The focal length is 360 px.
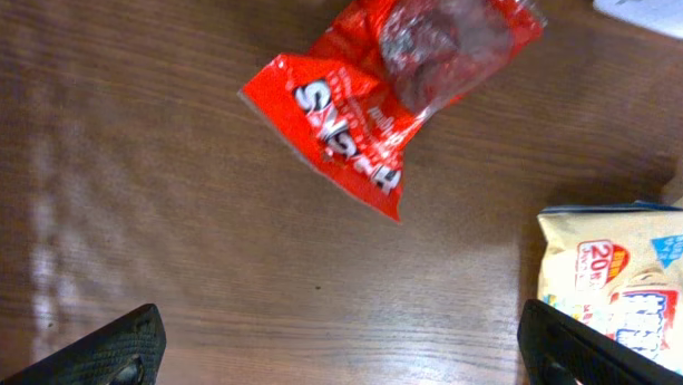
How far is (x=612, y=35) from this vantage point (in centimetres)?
23.7

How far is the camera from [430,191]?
25.5cm

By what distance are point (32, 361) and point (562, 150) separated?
41.2cm

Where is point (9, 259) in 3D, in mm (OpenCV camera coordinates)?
(-222, 45, 242)

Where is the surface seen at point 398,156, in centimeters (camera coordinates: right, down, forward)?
(3.4, -2.1, 21.4)

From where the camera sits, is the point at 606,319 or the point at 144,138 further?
the point at 606,319

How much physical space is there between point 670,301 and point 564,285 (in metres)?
0.072

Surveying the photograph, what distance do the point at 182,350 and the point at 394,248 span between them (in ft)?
0.584

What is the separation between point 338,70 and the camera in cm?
19.0

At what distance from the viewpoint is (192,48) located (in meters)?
0.217

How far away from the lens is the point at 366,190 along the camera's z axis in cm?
21.4

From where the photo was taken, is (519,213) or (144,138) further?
(519,213)

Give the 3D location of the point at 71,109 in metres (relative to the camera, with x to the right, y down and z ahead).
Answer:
(-0.165, -0.050, 0.221)

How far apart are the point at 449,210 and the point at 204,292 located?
186 millimetres

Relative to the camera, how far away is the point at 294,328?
27.5 centimetres

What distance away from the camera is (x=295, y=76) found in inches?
7.21

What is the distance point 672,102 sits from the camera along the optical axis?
253 mm

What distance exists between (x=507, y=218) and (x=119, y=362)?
0.255 metres

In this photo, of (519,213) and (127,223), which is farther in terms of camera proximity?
(519,213)

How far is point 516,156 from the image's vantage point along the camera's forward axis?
25.3cm

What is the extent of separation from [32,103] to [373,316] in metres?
0.265
